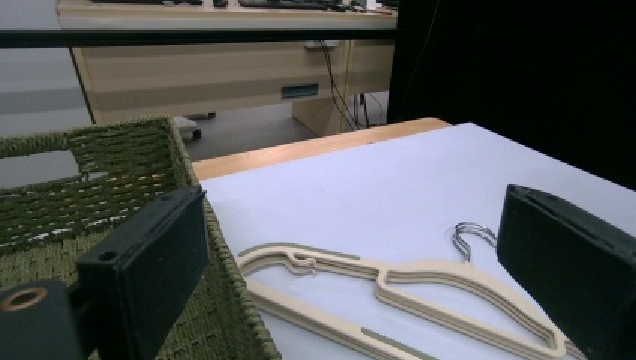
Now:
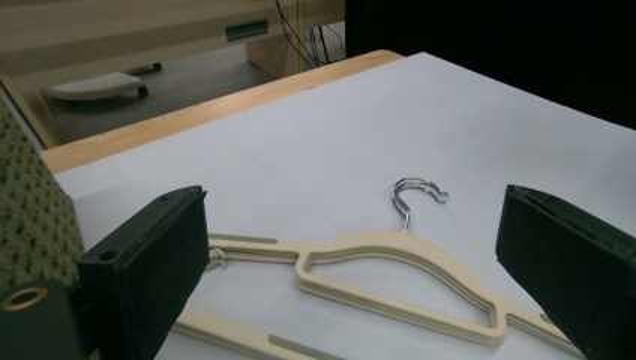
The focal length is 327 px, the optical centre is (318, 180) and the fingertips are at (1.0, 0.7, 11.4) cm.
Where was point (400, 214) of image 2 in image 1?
[460, 252]
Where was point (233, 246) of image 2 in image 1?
[323, 258]
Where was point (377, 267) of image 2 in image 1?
[443, 291]
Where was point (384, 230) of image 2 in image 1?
[450, 260]
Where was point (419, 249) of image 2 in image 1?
[481, 279]
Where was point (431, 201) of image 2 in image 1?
[486, 245]
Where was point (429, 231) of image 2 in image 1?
[488, 268]
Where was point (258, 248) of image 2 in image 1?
[345, 261]
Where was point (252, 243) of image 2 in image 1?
[340, 257]
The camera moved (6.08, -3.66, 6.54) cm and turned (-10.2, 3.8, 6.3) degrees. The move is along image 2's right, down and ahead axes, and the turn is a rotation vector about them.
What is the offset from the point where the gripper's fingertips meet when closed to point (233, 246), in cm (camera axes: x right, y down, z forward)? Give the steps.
In image 1: (323, 258)
Lens distortion: small
Corrected for the turn = (323, 258) rotated by (10.2, -3.8, -6.3) degrees = (307, 199)
Disparity in x = 307 − 233 = 74 px
Pixels from centre = 307 − 318 = -11 px
Depth = (focal length × move right − pixels from centre × move ahead) ÷ disparity = (327 × 6.08 − (-11) × 6.54) ÷ 74 = (1988.16 − (-71.94)) ÷ 74 = 2060.1 ÷ 74 = 27.8 cm
Right of the camera = (x − centre x) × depth ÷ focal length = (233 − 318) × 27.8 ÷ 327 = -7.2 cm
Down from the camera = (y − centre y) × depth ÷ focal length = (246 − 180) × 27.8 ÷ 327 = 5.6 cm
Offset = (right, down, depth) − fingertips = (-7.2, 5.6, 27.8) − (1.0, 0.7, 11.4) = (-8.2, 4.9, 16.4) cm
Would the fingertips close on that exact spot? no
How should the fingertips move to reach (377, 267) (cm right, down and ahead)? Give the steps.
In image 1: (443, 291)
Lens distortion: small
Corrected for the turn = (443, 291) rotated by (10.2, -3.8, -6.3) degrees = (422, 215)
Disparity in y = 215 − 267 = -52 px
Pixels from centre = 215 − 180 = 35 px
Depth = (focal length × move down − pixels from centre × move ahead) ÷ disparity = (327 × (-3.66) − 35 × 6.54) ÷ (-52) = (-1196.82 − 228.9) ÷ (-52) = -1425.72 ÷ (-52) = 27.4 cm
Right of the camera = (x − centre x) × depth ÷ focal length = (377 − 318) × 27.4 ÷ 327 = 4.9 cm
Down from the camera = (y − centre y) × depth ÷ focal length = (267 − 180) × 27.4 ÷ 327 = 7.3 cm
Offset = (right, down, depth) − fingertips = (4.9, 7.3, 27.4) − (1.0, 0.7, 11.4) = (3.9, 6.6, 16.0) cm
Would the fingertips close on that exact spot? no
